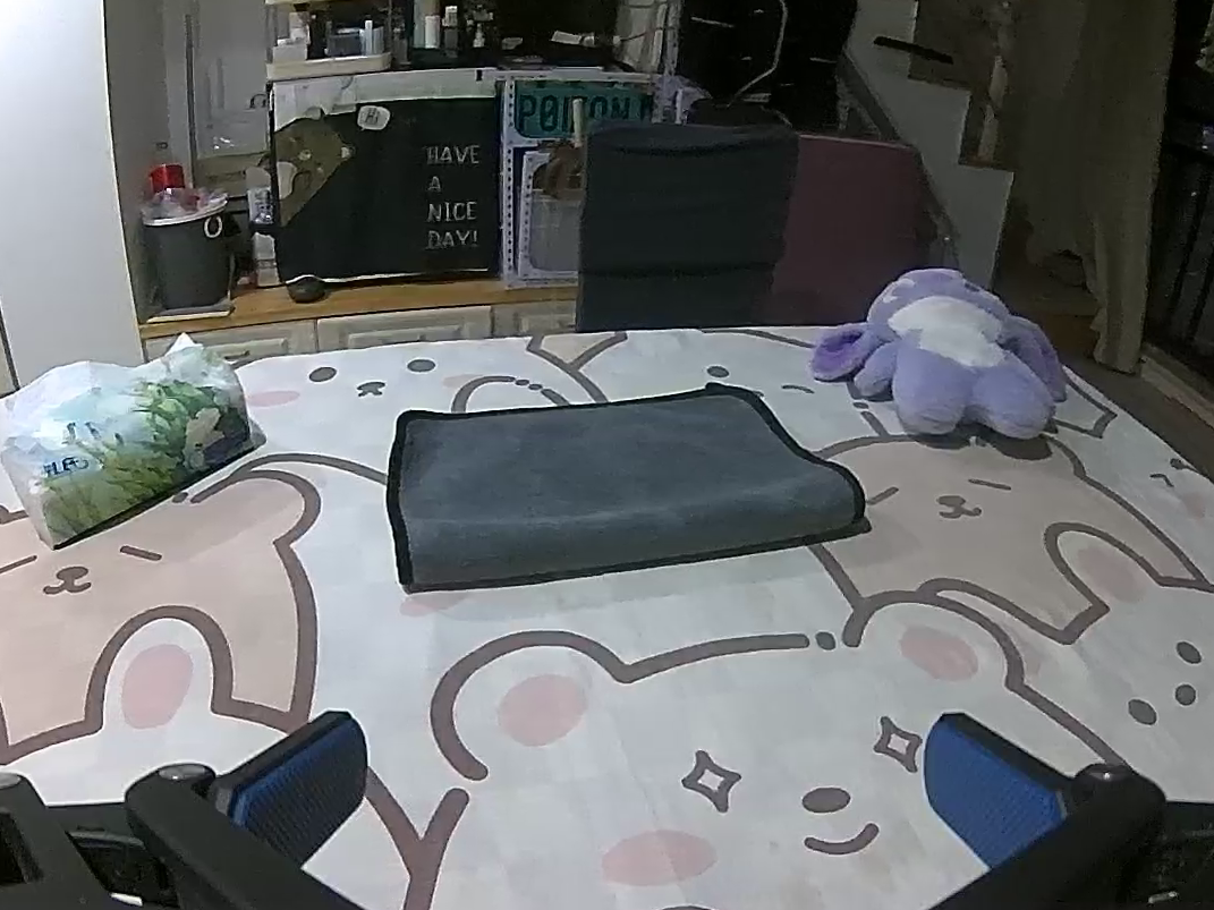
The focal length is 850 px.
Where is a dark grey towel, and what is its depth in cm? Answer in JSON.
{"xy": [506, 496], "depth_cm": 54.6}
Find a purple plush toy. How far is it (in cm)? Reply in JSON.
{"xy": [940, 343], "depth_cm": 68.7}
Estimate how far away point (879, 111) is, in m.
2.160
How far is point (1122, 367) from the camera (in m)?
2.804
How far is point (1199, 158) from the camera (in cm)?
237.6
